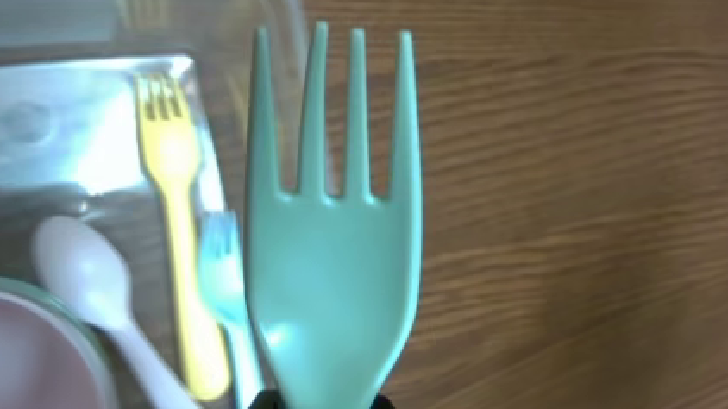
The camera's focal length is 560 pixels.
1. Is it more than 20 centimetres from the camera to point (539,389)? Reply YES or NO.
YES.
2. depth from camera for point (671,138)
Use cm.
47.3
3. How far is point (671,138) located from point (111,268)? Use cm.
43.7
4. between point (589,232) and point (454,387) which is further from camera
point (589,232)
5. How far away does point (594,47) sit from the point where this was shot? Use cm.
42.5
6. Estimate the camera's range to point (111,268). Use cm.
25.4
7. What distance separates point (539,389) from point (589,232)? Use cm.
12.0
